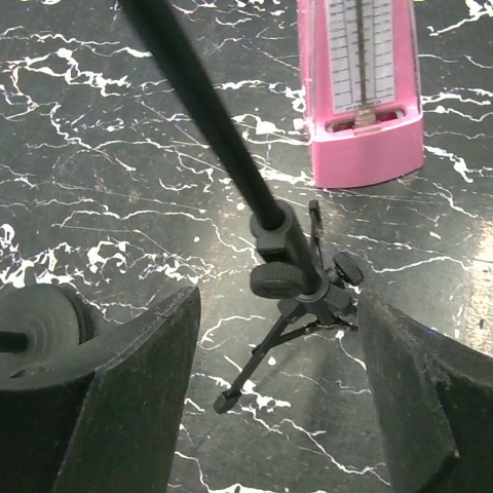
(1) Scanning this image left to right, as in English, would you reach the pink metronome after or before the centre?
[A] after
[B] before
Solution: A
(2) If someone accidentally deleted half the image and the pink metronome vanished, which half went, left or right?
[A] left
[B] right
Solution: B
